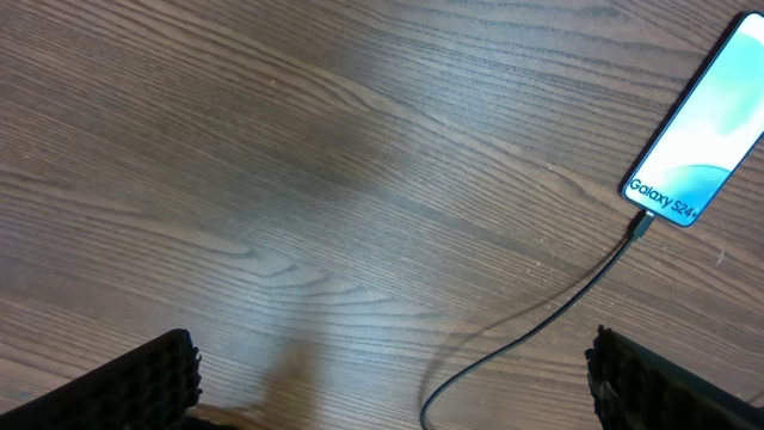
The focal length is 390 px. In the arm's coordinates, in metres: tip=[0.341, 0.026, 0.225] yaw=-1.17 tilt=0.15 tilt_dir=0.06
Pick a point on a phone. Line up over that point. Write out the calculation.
Phone: pixel (712, 130)
Spot straight below the gripper: (367, 168)
Error right in the picture ≈ 0.275 m
Error up in the picture ≈ 0.034 m
Picture right, in the arm's axes = (cos(yaw), sin(yaw)) = (cos(-1.17), sin(-1.17)) = (0.390, -0.921)
Picture up, in the arm's axes = (-sin(yaw), cos(yaw)) = (0.921, 0.390)
Move = error right * picture right + error up * picture up = 0.275 * (0.390, -0.921) + 0.034 * (0.921, 0.390) = (0.139, -0.240) m
New position = tip + move = (0.341, 0.026) + (0.139, -0.240) = (0.480, -0.214) m
Distance to move = sqrt(0.139^2 + (-0.240)^2) = 0.277 m
Lined up before moving (within 0.02 m)? 0.277 >= 0.02, so no
